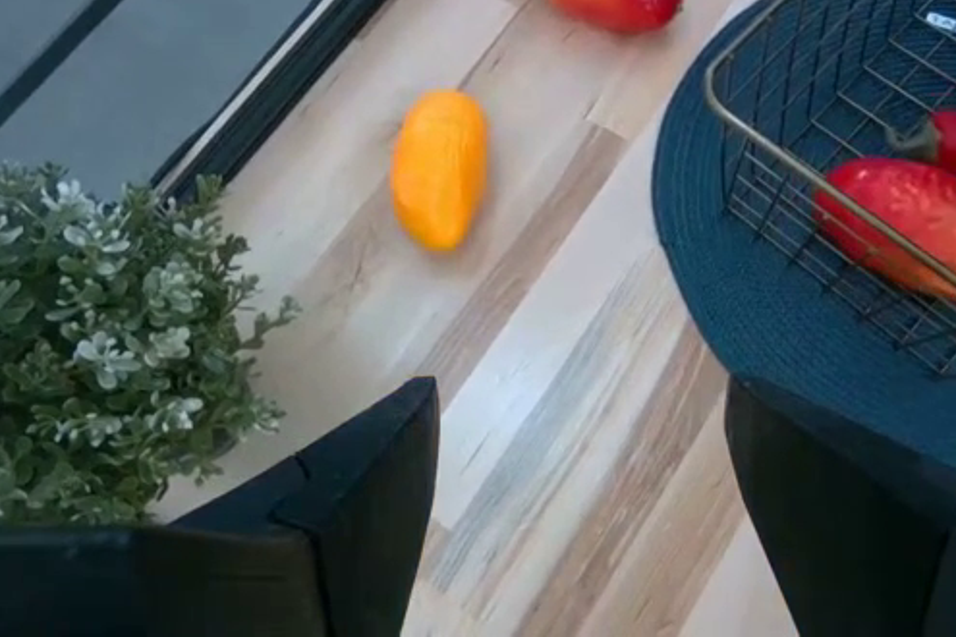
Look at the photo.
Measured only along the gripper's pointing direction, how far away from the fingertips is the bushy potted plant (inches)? 4.0 inches
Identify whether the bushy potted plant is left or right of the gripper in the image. left
